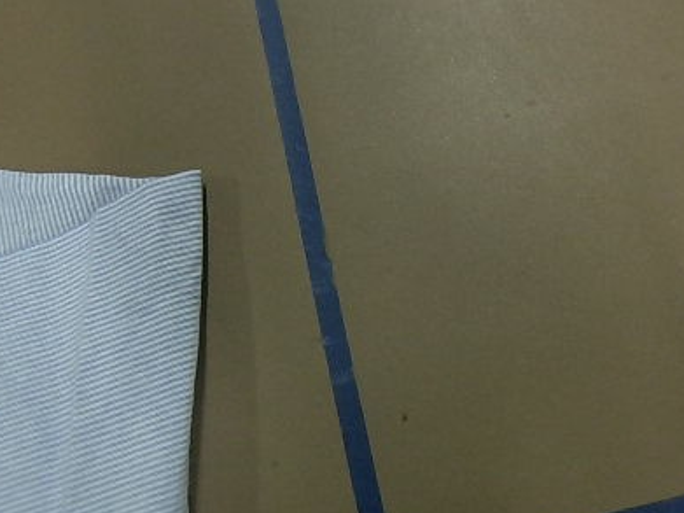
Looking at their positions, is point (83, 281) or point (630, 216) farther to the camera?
point (83, 281)

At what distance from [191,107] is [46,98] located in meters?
0.07

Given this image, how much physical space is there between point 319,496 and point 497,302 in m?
0.10

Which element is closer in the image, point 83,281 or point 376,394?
point 376,394

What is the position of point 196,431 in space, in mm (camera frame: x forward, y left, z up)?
(330, 58, -70)

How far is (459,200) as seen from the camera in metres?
0.33

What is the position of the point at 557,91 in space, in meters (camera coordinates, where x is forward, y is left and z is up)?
(0.332, -0.090, 0.069)

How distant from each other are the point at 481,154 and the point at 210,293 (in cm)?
12.6

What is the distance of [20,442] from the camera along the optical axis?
0.34 meters

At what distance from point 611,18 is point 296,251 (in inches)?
6.50

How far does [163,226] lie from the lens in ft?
1.11

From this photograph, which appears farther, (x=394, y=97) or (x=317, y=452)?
(x=394, y=97)

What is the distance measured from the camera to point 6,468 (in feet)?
1.10

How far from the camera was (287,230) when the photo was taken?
13.47 inches

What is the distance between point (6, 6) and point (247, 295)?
0.18 meters

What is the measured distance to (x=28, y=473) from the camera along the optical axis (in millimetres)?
331

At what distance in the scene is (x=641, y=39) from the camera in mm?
330

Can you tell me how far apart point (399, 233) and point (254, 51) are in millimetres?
106

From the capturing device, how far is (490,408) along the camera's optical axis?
310mm

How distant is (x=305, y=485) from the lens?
317mm

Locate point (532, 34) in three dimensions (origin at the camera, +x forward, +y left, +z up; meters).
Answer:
(0.340, -0.081, 0.095)
